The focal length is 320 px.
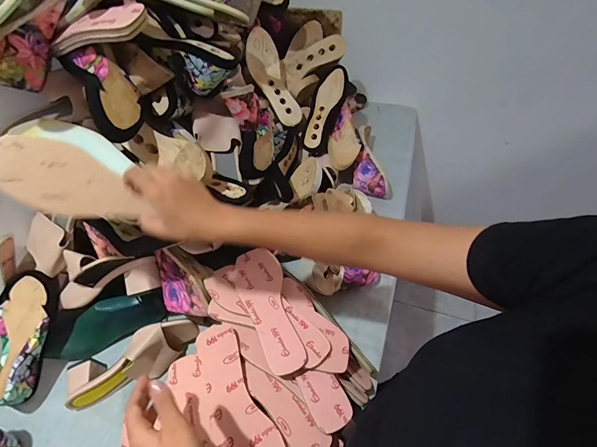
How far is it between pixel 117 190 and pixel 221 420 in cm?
33.3

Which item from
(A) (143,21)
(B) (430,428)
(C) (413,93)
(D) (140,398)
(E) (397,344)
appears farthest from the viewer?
(E) (397,344)

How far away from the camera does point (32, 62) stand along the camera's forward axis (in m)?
0.501

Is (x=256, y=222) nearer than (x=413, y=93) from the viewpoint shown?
Yes

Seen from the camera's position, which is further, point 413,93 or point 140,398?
point 413,93

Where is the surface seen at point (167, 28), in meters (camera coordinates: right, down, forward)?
(-0.248, -0.369, 0.604)

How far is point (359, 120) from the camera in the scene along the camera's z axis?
104.3 centimetres

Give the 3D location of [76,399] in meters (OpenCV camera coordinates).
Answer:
(-0.370, 0.294, 0.532)

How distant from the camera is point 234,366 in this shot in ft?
1.545

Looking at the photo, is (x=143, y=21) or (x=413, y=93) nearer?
(x=143, y=21)

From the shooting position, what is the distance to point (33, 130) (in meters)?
0.491

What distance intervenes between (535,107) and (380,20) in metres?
0.554

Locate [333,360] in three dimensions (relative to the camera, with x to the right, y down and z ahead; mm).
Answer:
(53, 211, 491)

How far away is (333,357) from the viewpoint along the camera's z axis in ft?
1.621

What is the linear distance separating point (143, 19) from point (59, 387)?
2.109ft

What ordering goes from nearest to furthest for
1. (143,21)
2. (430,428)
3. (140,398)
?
1. (140,398)
2. (430,428)
3. (143,21)

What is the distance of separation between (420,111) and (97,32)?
900 millimetres

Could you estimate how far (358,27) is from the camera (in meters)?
0.825

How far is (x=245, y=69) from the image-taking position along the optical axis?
0.802 meters

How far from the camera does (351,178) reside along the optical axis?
0.818 meters

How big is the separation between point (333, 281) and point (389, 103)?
27.73 inches

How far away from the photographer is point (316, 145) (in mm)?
756

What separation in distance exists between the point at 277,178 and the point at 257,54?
38.8cm
